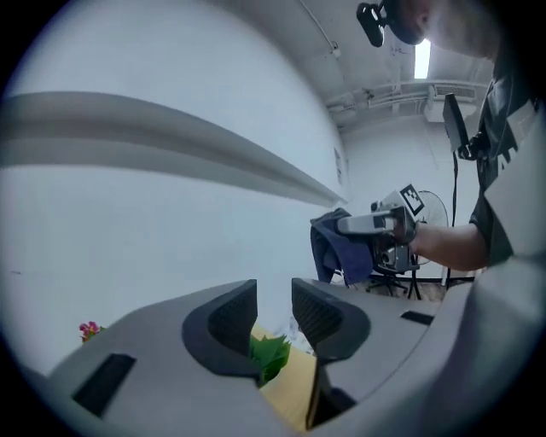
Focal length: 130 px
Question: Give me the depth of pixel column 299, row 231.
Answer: approx. 110.7 cm

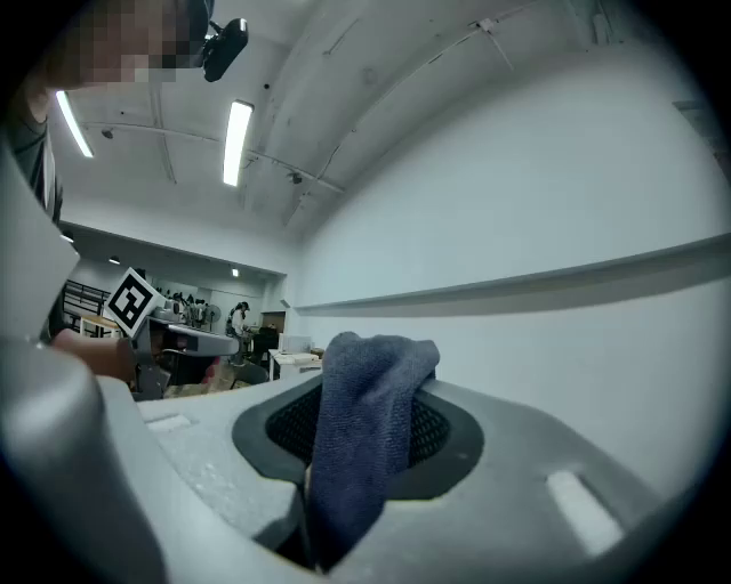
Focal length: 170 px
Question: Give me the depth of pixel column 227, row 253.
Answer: approx. 268.1 cm

